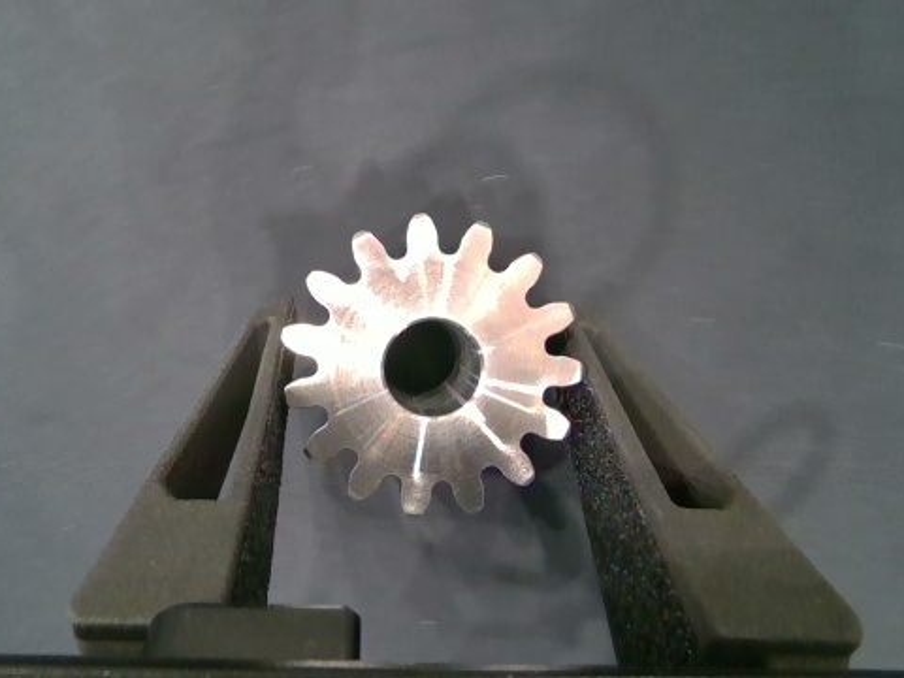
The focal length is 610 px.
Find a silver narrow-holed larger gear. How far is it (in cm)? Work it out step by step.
Pixel: (420, 403)
Opposite edges: (427, 215), (436, 482)
Size in pixels = sqrt((436 - 427)**2 + (482 - 215)**2) = 267 px
Actual size ~ 4.4 cm
Depth = focal length * actual size / size in pixels = 610 * 4.4 / 267 = 10.1 cm
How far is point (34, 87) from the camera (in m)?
0.13
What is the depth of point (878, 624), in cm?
14.6
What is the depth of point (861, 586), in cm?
14.4
